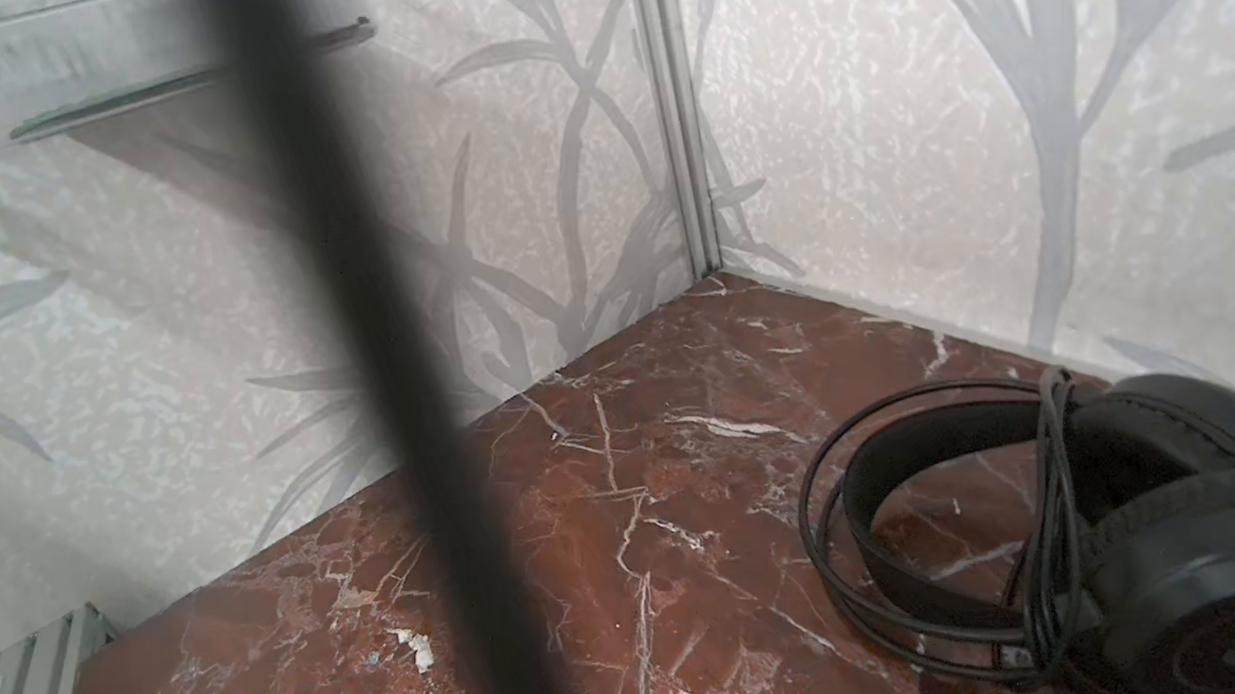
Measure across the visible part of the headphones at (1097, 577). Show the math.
Real size: about 14.1 cm
Edge pixels: (1072, 689), (1145, 375)
Size in pixels = sqrt((1145 - 1072)^2 + (689 - 375)^2) = 322 px
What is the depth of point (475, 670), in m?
0.392
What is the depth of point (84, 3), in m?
0.456
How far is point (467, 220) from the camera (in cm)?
65.3
